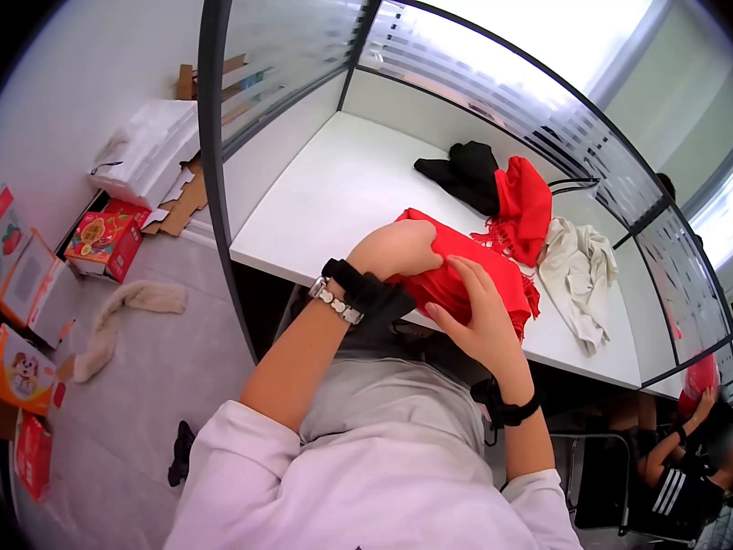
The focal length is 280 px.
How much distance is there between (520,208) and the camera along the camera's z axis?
52.1 cm

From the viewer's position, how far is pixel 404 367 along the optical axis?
0.413 m

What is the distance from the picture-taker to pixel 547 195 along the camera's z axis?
51.2 centimetres

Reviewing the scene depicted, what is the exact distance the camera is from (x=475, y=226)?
535mm

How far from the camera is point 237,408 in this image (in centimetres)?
24.0

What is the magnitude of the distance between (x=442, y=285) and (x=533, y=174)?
38.4cm

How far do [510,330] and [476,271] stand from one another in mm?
87

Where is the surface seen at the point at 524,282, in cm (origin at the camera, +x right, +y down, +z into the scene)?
(28.7, 1.0, 45.4)

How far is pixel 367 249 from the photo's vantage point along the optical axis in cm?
27.7

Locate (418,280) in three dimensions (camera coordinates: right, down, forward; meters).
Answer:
(0.067, 0.006, 0.360)

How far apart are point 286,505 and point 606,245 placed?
2.863ft

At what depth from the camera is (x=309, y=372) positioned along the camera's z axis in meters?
0.259

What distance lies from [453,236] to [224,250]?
353 millimetres

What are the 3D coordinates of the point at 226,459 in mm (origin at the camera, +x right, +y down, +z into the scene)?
(-136, 170, 200)

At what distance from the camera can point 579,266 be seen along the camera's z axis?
561 millimetres

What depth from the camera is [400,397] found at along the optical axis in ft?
1.177
